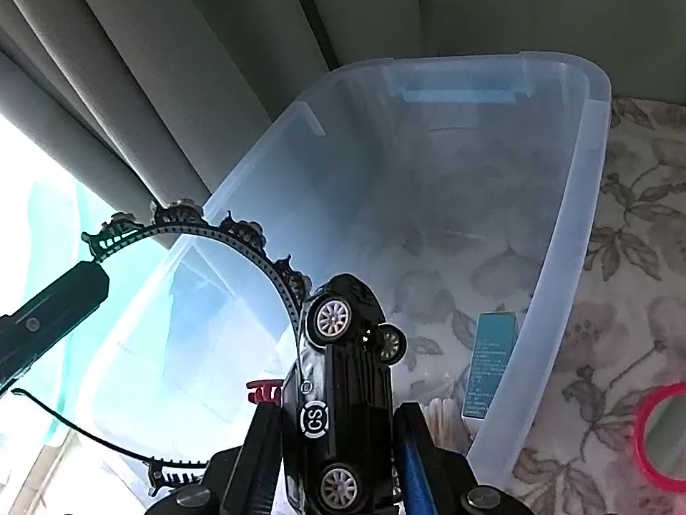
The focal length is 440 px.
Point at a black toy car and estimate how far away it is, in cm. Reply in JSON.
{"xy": [338, 402], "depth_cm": 10.5}
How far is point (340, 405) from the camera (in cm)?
10.5
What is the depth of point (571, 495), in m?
0.22
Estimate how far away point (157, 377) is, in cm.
25.1
